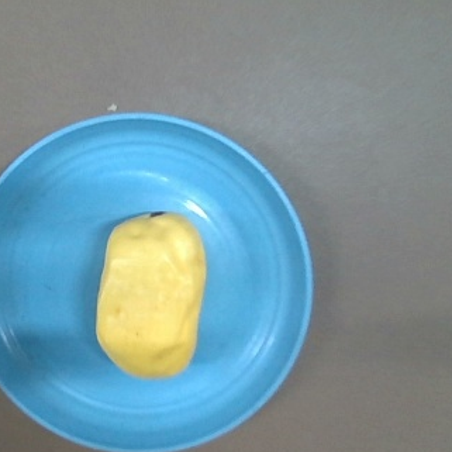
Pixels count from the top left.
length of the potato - 8.9 centimetres
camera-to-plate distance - 31.6 centimetres
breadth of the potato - 5.4 centimetres
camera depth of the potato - 28.3 centimetres
